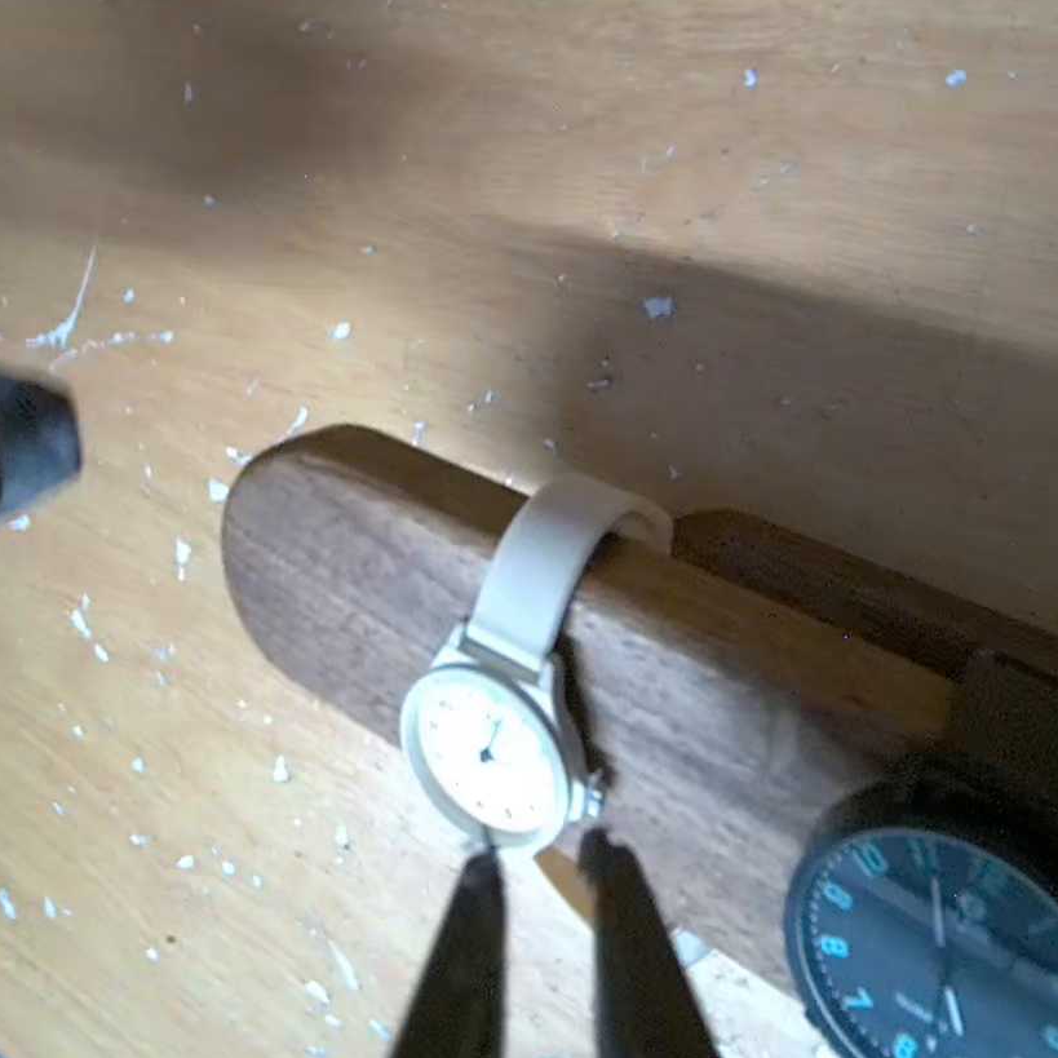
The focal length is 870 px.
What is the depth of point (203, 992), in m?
0.283
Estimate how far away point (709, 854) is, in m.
0.131
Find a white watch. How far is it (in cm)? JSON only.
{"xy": [490, 736], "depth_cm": 13.8}
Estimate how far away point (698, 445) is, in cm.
21.5
